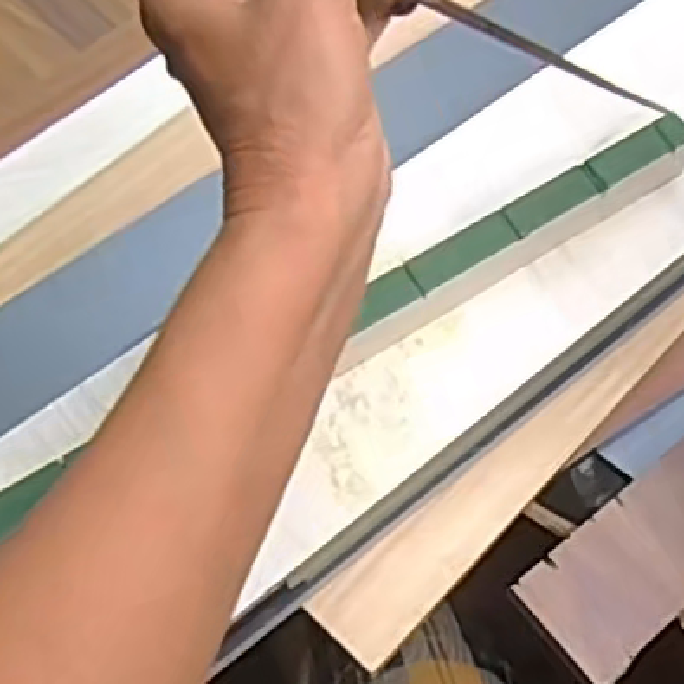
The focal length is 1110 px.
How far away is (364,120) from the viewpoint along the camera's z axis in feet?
0.991

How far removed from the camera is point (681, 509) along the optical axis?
517mm

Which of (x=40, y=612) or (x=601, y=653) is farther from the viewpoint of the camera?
(x=601, y=653)

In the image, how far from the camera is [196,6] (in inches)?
12.14

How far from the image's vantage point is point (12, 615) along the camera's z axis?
0.904 feet

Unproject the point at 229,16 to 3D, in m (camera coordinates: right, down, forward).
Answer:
(-0.031, -0.089, 0.303)

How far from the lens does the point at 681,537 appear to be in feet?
1.679

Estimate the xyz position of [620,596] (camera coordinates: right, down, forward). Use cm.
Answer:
(12.6, 11.5, 49.8)

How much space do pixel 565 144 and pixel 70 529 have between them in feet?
1.050

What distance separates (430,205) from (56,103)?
0.814ft

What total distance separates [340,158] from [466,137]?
247 mm

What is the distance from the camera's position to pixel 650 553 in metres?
0.508

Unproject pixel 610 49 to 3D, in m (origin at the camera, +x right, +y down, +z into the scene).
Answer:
(0.136, -0.149, 0.551)

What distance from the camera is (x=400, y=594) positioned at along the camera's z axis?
48.3 cm

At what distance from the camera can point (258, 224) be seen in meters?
0.294

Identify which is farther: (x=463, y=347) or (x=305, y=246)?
(x=463, y=347)

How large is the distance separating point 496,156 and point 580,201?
65 millimetres

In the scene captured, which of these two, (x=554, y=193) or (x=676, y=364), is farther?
(x=676, y=364)

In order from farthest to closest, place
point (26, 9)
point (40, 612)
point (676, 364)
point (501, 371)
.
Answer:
point (26, 9), point (676, 364), point (501, 371), point (40, 612)

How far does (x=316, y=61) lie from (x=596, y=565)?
30.2cm

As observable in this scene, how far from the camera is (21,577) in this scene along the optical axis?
0.280 meters

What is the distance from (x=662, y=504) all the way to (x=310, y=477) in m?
0.180

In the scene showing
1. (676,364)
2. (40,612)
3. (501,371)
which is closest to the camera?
(40,612)
